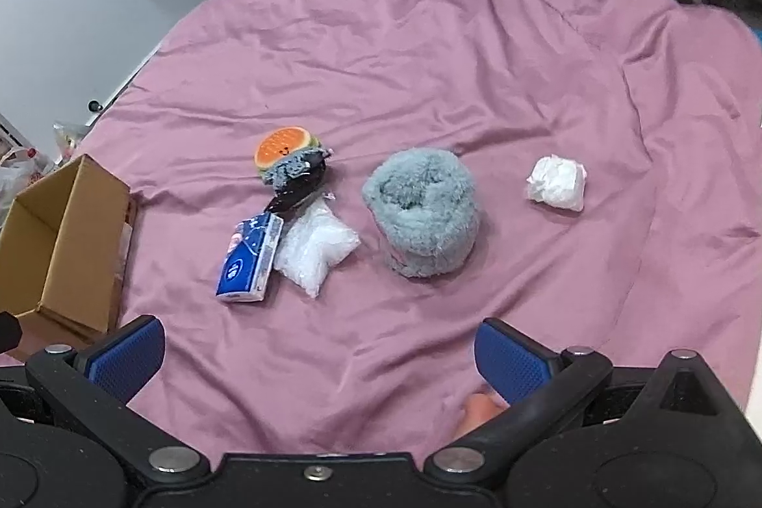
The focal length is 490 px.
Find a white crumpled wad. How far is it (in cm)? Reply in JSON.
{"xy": [556, 181], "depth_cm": 32.3}
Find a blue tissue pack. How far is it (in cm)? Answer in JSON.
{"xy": [249, 259], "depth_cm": 37.9}
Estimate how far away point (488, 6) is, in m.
0.473
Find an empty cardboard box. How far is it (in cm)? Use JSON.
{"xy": [58, 249], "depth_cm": 41.1}
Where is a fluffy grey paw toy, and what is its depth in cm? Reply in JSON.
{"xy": [425, 214], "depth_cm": 31.8}
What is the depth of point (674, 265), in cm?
26.3
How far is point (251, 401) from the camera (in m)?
0.324
